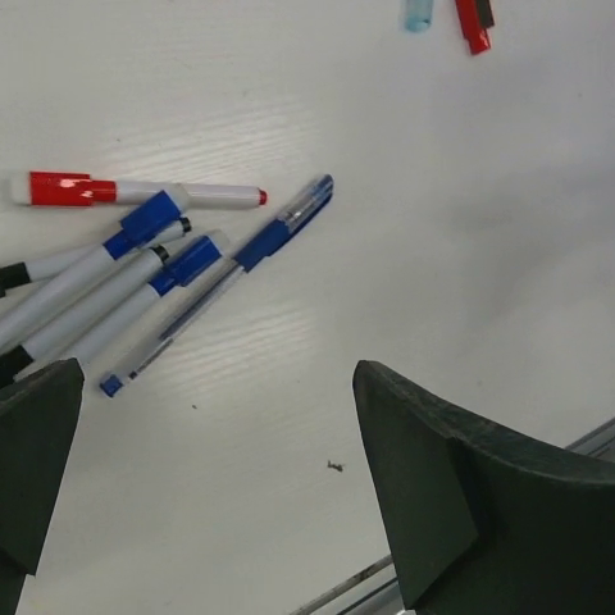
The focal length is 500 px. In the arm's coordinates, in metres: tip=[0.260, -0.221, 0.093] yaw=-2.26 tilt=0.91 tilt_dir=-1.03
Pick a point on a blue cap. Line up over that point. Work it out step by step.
Blue cap: at (203, 253)
Spot straight below the gripper: (149, 342)
Error right in the picture: about 0.021 m
Error up in the picture: about 0.039 m
Picture right, in the arm's axes = (cos(yaw), sin(yaw)) = (cos(-2.26), sin(-2.26)) = (-0.636, -0.772)
Picture up, in the arm's axes = (-sin(yaw), cos(yaw)) = (0.772, -0.636)
Move = error right * picture right + error up * picture up = 0.021 * (-0.636, -0.772) + 0.039 * (0.772, -0.636) = (0.017, -0.041) m
Target = tip + move = (0.260, -0.221) + (0.017, -0.041) = (0.277, -0.262) m
Length of the move = sqrt(0.017^2 + (-0.041)^2) = 0.044 m
Lined up to begin with (within 0.02 m)? 0.044 >= 0.02, so no
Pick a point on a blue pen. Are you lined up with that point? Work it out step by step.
Blue pen: at (317, 195)
Spot straight below the gripper: (149, 342)
Error right in the picture: about 0.082 m
Error up in the picture: about 0.070 m
Picture right, in the arm's axes = (cos(yaw), sin(yaw)) = (cos(-2.26), sin(-2.26)) = (-0.636, -0.772)
Picture up, in the arm's axes = (-sin(yaw), cos(yaw)) = (0.772, -0.636)
Move = error right * picture right + error up * picture up = 0.082 * (-0.636, -0.772) + 0.070 * (0.772, -0.636) = (0.002, -0.108) m
Target = tip + move = (0.260, -0.221) + (0.002, -0.108) = (0.262, -0.329) m
Length of the move = sqrt(0.002^2 + (-0.108)^2) = 0.108 m
Lined up (within 0.02 m)? 0.108 >= 0.02, so no
